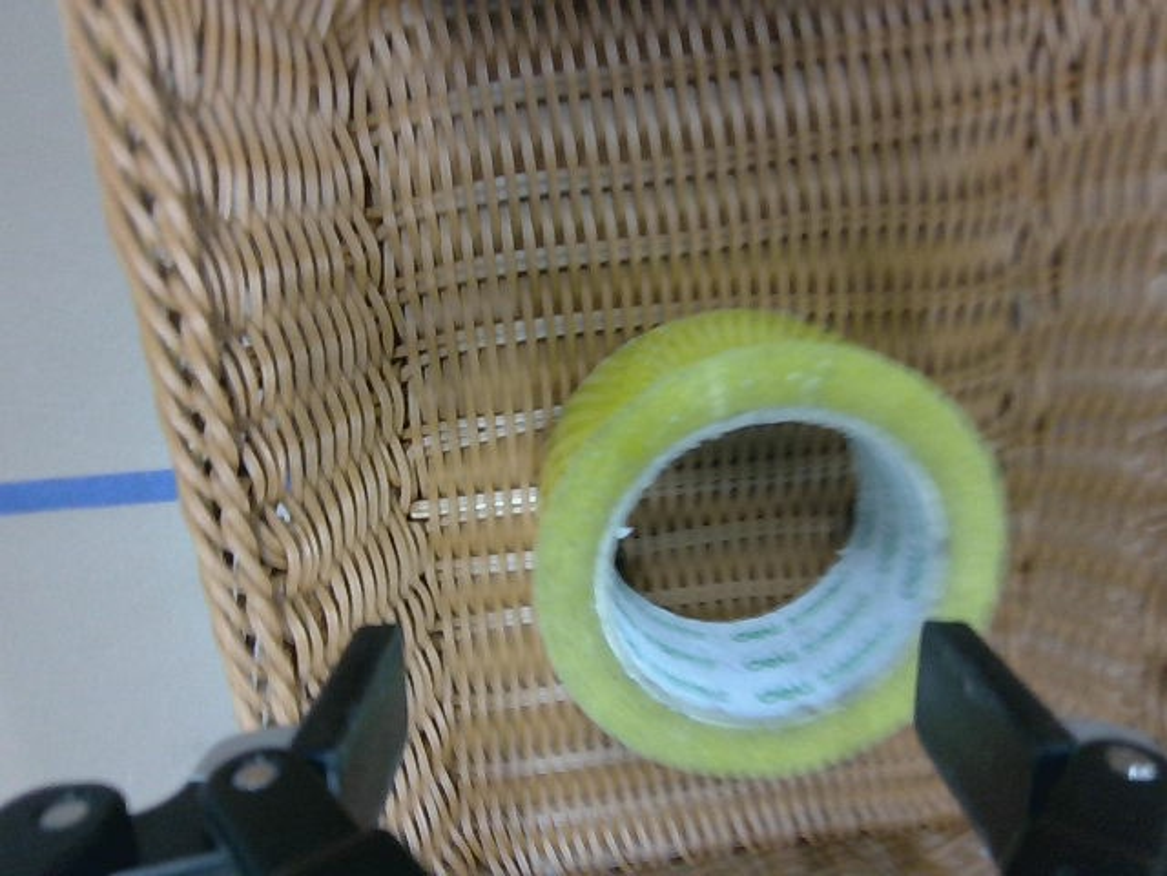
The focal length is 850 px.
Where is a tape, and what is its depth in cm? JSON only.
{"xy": [799, 685], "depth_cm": 22.2}
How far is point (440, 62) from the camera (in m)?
0.215
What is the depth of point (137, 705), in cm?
27.0
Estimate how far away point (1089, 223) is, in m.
0.206
